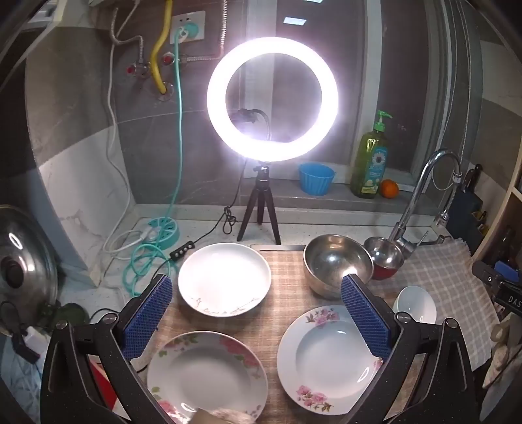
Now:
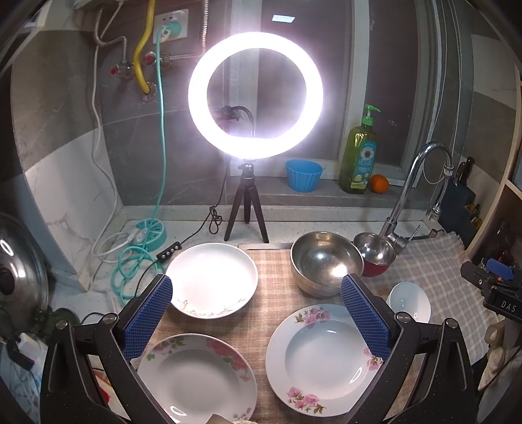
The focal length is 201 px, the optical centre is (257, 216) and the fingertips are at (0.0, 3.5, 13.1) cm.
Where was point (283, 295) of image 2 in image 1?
[294, 296]
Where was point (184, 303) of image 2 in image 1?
[197, 301]
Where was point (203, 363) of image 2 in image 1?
[215, 360]
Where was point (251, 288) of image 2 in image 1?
[263, 288]
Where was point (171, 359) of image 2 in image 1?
[183, 356]
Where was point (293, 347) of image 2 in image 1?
[304, 346]
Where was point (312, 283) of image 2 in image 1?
[323, 284]
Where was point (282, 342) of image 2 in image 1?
[293, 341]
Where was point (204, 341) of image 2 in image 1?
[217, 339]
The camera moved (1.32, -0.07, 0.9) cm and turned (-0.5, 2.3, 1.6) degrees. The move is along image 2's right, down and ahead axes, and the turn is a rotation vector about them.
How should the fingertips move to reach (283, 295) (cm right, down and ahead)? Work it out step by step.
Match in image 1: (294, 296)
Lens distortion: small
Corrected for the turn = (294, 296) rotated by (0.5, -2.3, -1.6) degrees = (288, 293)
Parallax in x = 288 − 283 = 5 px, too small to triangulate
Depth by eye ≈ 36.1 cm
Right of the camera ≈ 4.8 cm
Down from the camera ≈ 15.0 cm
From the fingertips = (right, down, depth) − fingertips = (4.8, 15.0, 36.1) − (0.0, 3.5, 13.1) = (4.8, 11.5, 23.0) cm
Between the fingers? no
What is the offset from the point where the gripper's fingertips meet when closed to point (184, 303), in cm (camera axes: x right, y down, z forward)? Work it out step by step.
Match in image 1: (197, 301)
Lens distortion: too large to triangulate
Depth by eye ≈ 32.6 cm
Right of the camera ≈ -13.4 cm
Down from the camera ≈ 15.8 cm
From the fingertips = (right, down, depth) − fingertips = (-13.4, 15.8, 32.6) − (0.0, 3.5, 13.1) = (-13.4, 12.3, 19.5) cm
Between the fingers? no
